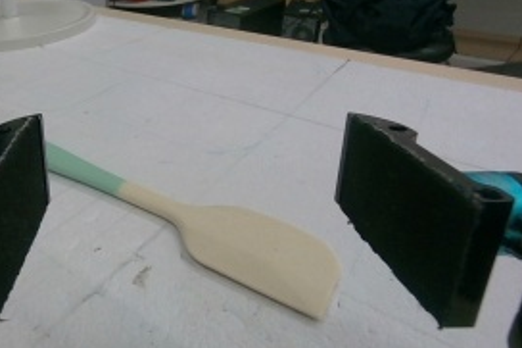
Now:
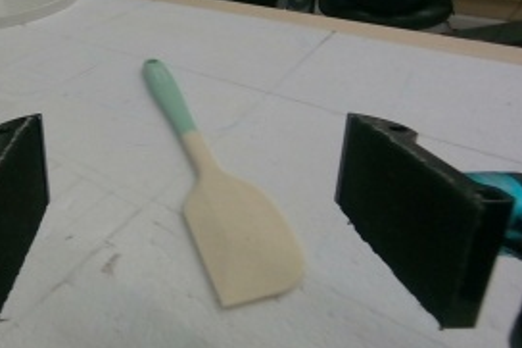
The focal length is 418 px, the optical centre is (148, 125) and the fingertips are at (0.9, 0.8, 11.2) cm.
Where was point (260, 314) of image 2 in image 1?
[299, 328]
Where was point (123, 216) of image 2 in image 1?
[151, 229]
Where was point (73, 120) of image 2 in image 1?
[95, 136]
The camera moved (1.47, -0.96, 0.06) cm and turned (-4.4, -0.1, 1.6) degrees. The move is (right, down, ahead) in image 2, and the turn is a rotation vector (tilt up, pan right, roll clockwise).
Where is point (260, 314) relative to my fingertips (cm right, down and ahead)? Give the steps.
Match in image 1: (299, 328)
Lens distortion: small
Corrected for the turn = (299, 328) rotated by (4.4, 0.1, -1.6) degrees = (300, 286)
Disparity in x = 300 - 260 = 40 px
Pixels from centre = 300 - 148 = 152 px
Depth = (focal length * move right - pixels from centre * move ahead) / disparity = (418 * 1.47 - 152 * 0.06) / 40 = (614.46 - 9.12) / 40 = 605.34 / 40 = 15.1 cm
Right of the camera = (x - centre x) * depth / focal length = (260 - 148) * 15.1 / 418 = 4.0 cm
Down from the camera = (y - centre y) * depth / focal length = (314 - 125) * 15.1 / 418 = 6.8 cm
From the fingertips = (right, down, depth) - fingertips = (4.0, 6.8, 15.1) - (0.9, 0.8, 11.2) = (3.1, 6.0, 3.9) cm
Between the fingers? no
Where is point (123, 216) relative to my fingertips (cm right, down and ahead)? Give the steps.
Match in image 1: (151, 229)
Lens distortion: small
Corrected for the turn = (151, 229) rotated by (4.4, 0.1, -1.6) degrees = (154, 195)
Disparity in x = 154 - 123 = 31 px
Pixels from centre = 154 - 148 = 6 px
Depth = (focal length * move right - pixels from centre * move ahead) / disparity = (418 * 1.47 - 6 * 0.06) / 31 = (614.46 - 0.36) / 31 = 614.1 / 31 = 19.8 cm
Right of the camera = (x - centre x) * depth / focal length = (123 - 148) * 19.8 / 418 = -1.2 cm
Down from the camera = (y - centre y) * depth / focal length = (216 - 125) * 19.8 / 418 = 4.3 cm
From the fingertips = (right, down, depth) - fingertips = (-1.2, 4.3, 19.8) - (0.9, 0.8, 11.2) = (-2.1, 3.5, 8.6) cm
Between the fingers? no
